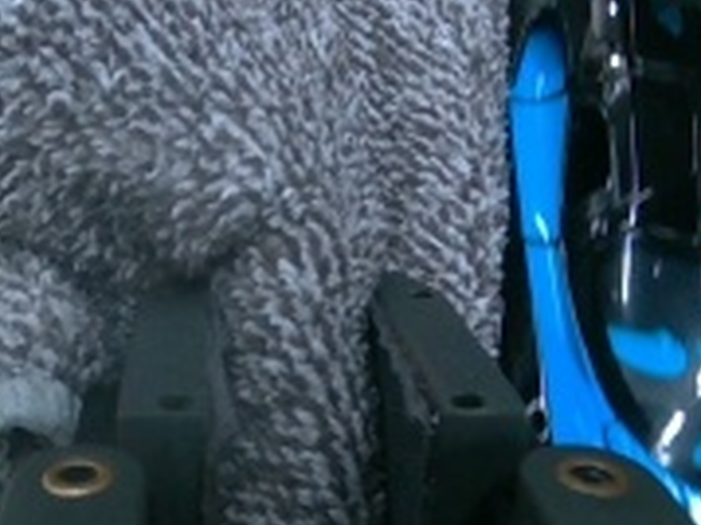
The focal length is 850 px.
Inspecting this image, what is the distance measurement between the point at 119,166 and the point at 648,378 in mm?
81

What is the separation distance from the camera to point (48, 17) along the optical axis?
0.075 m

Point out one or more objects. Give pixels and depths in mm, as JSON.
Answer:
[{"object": "grey fuzzy cloth", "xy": [158, 72], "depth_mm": 78}]

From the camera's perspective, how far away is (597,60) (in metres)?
0.136

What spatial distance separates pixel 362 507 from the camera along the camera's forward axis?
0.260 ft

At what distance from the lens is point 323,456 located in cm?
7.8

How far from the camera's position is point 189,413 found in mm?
66

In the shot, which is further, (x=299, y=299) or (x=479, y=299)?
(x=479, y=299)

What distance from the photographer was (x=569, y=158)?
0.133 meters

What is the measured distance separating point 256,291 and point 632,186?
0.229 feet

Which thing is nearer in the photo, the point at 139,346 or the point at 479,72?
the point at 139,346

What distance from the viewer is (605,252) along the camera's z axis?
0.127 metres

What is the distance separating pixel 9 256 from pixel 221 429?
0.027m

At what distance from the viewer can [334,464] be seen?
79mm

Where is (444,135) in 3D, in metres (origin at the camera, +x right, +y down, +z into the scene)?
(0.010, -0.015, 0.102)

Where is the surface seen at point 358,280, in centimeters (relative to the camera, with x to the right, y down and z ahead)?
(0.0, 0.2, 8.7)

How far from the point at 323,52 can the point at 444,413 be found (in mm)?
44
